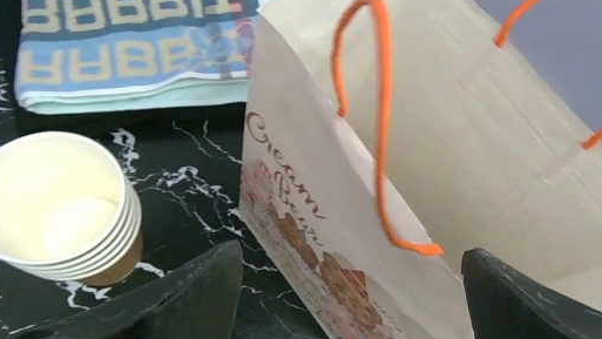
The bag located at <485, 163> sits 29.6 cm from the camera.
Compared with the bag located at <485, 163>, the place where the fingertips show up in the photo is lower.
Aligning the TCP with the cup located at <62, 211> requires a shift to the left.
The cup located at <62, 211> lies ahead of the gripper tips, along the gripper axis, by 13.5 cm.
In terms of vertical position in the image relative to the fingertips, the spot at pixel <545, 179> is further up.
